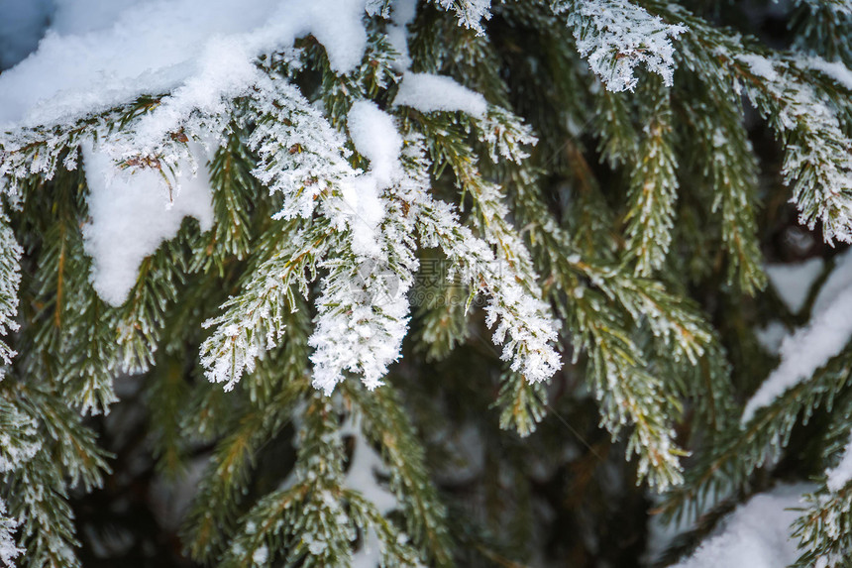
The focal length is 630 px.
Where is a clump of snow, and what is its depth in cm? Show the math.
Pixel: (135, 217)
Edges: (91, 277), (196, 148)
Apparent size = √((196 − 91)² + (277 − 148)²) = 166 px
Real size ≈ 11.3 cm
Distance = focal length × real size / apparent size = 630 × 11.3 / 166 = 42.9 cm
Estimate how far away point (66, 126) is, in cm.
37.5
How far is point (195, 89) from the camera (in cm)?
36.8
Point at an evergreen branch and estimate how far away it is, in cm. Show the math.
Pixel: (652, 187)
Edges: (646, 275), (660, 86)
Apparent size = √((660 − 646)² + (275 − 86)²) = 190 px
Real size ≈ 13.7 cm
Distance = focal length × real size / apparent size = 630 × 13.7 / 190 = 45.4 cm
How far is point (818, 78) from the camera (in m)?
0.439
